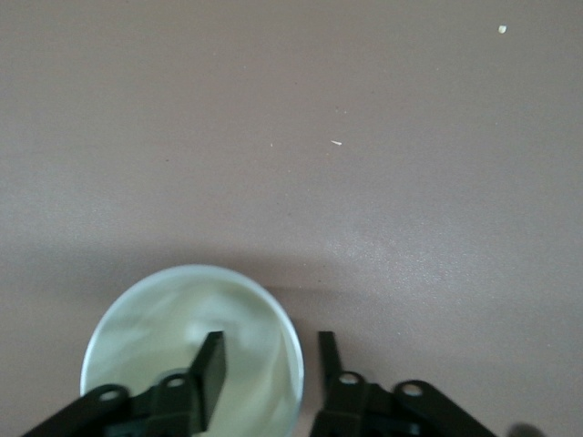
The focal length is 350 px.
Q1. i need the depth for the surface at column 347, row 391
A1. 109 millimetres.

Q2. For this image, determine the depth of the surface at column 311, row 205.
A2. 208 millimetres.

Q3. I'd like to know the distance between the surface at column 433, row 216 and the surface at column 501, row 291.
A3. 56 millimetres.

